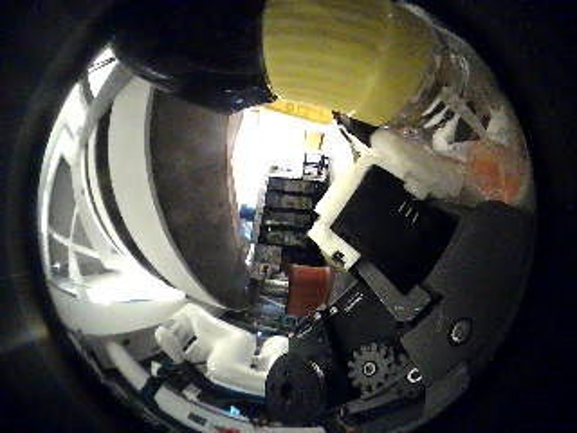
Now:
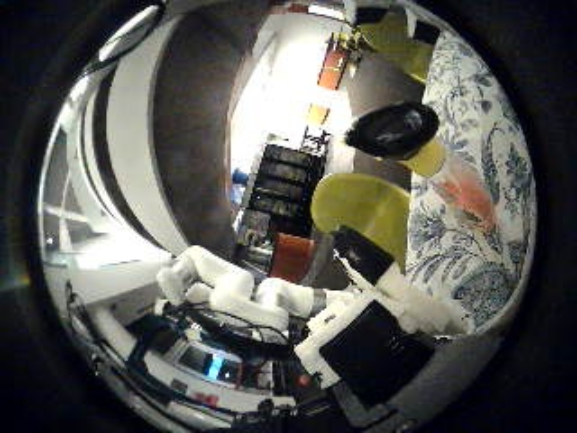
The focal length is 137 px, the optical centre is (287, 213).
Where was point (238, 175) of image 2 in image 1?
[245, 211]
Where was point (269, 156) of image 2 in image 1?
[273, 188]
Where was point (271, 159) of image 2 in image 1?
[276, 191]
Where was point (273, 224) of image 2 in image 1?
[285, 256]
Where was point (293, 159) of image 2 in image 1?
[297, 188]
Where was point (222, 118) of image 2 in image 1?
[222, 161]
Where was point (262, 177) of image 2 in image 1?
[269, 210]
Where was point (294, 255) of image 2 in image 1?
[311, 285]
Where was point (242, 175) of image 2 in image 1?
[249, 210]
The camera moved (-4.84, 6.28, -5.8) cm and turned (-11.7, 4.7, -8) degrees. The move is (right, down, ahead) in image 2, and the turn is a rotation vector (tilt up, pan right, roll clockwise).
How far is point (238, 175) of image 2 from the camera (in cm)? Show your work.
Same point in image 1: (245, 211)
Lens distortion: small
Corrected for the turn = (245, 211) rotated by (11.7, -4.7, 8) degrees = (234, 175)
Disparity in x = 234 − 238 = -4 px, too small to triangulate
Depth ≈ 361.3 cm
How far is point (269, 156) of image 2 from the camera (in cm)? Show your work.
Same point in image 1: (273, 188)
Lens distortion: small
Corrected for the turn = (273, 188) rotated by (11.7, -4.7, 8) degrees = (266, 154)
Disparity in x = 266 − 269 = -3 px, too small to triangulate
Depth ≈ 375.3 cm
